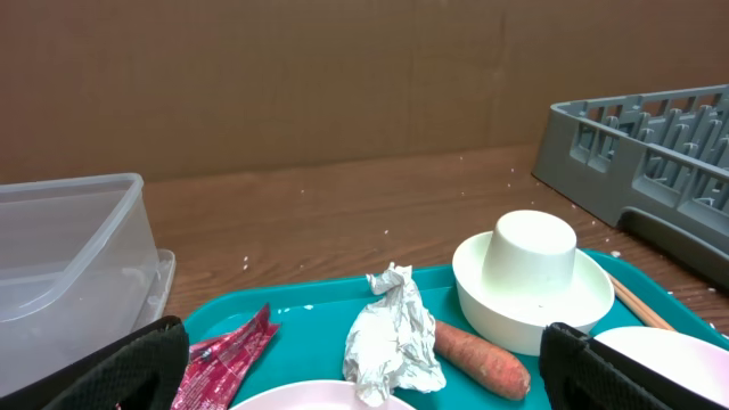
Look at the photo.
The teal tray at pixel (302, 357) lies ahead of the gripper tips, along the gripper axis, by 5.3 inches.
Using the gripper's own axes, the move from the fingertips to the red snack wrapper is 4.0 inches left, 5.6 inches down and 4.7 inches forward.
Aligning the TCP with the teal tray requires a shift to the left.
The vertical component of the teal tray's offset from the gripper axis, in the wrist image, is 6.3 inches down.
